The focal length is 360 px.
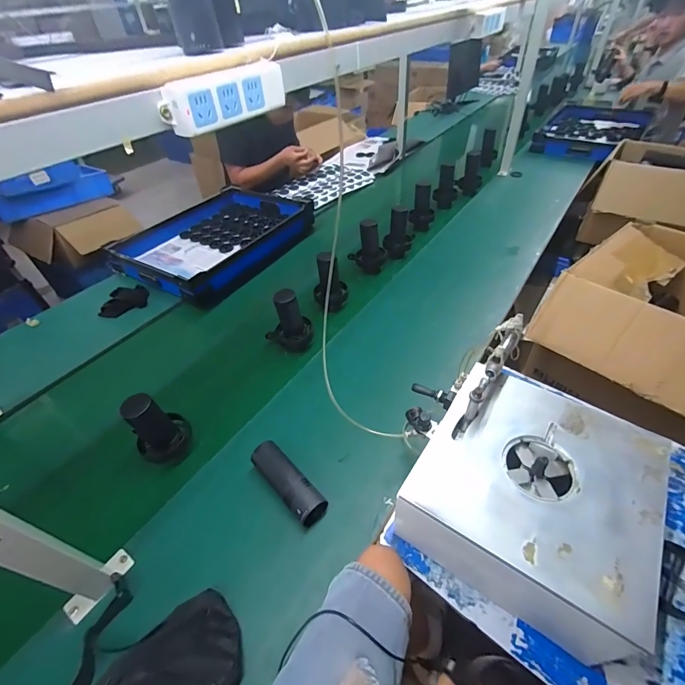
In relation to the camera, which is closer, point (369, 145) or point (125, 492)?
point (125, 492)

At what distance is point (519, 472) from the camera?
1.822 feet

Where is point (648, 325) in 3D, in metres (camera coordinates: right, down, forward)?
(0.661, -0.037, 0.781)

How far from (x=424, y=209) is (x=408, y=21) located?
629 millimetres

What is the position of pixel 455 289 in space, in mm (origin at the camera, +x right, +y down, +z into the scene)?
(339, -159, 1086)

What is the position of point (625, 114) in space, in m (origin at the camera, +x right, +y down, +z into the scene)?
(1.651, -1.330, 2.107)

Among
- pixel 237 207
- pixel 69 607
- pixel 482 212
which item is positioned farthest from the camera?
pixel 237 207

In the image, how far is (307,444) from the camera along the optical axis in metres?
0.741

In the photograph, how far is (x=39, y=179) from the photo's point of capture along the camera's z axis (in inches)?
79.51

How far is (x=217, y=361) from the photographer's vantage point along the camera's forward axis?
942 millimetres

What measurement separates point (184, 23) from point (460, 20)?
801 mm

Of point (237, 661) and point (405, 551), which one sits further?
point (405, 551)

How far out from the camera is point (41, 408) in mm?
914

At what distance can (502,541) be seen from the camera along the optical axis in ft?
1.524

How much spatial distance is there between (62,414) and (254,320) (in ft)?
1.798

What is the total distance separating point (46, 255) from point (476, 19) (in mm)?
2441

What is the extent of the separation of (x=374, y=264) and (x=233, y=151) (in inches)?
39.65

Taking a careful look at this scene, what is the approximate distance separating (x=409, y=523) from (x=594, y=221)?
153.8cm

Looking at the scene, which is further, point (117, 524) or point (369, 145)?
point (369, 145)

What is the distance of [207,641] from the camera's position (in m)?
0.494

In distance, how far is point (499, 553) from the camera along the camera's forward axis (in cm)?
45.5

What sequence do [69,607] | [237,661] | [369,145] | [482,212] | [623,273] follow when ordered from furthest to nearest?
1. [369,145]
2. [482,212]
3. [623,273]
4. [69,607]
5. [237,661]

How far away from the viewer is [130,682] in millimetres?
436
